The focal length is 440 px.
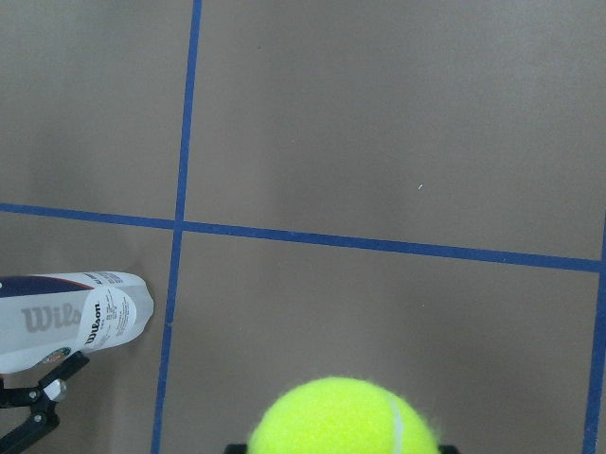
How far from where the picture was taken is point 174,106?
18.19 inches

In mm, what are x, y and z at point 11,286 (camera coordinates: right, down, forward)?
(-204, 43, 304)

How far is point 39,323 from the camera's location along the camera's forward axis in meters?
0.309

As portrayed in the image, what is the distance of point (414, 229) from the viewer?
1.309 ft

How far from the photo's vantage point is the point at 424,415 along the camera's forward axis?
392 mm

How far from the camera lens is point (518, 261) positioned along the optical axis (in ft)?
1.236

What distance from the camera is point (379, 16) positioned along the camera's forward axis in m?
0.411

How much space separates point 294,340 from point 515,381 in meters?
0.199

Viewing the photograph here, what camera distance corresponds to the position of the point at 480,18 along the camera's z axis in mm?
389

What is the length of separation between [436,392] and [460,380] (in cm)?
2.4

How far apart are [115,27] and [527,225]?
0.469 meters

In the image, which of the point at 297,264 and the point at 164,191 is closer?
the point at 297,264

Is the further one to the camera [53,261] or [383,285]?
[53,261]

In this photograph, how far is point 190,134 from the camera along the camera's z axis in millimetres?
457

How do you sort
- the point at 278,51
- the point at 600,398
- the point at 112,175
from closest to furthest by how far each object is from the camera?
the point at 600,398, the point at 278,51, the point at 112,175

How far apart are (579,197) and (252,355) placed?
32.8 cm

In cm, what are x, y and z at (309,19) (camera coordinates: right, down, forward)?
(0.6, -20.2, 42.8)

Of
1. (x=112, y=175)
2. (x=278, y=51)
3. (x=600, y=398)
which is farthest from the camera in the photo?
(x=112, y=175)

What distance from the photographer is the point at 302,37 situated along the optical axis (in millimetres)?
429

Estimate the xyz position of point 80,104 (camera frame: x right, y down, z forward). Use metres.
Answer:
(-0.250, -0.136, 0.491)

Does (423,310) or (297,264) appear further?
(297,264)

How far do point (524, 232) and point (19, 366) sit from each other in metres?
0.406
